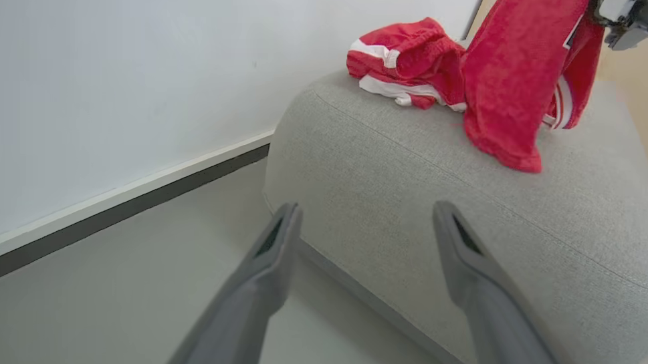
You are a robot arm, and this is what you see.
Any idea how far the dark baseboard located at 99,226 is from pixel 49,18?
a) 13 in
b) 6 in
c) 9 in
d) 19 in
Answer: a
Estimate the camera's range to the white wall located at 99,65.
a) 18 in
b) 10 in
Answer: a
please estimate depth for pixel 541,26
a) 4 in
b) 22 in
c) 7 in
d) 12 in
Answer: d
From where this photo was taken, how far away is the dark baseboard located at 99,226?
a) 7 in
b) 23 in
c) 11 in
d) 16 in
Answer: b
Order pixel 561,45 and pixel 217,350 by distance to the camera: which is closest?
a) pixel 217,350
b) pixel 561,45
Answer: a
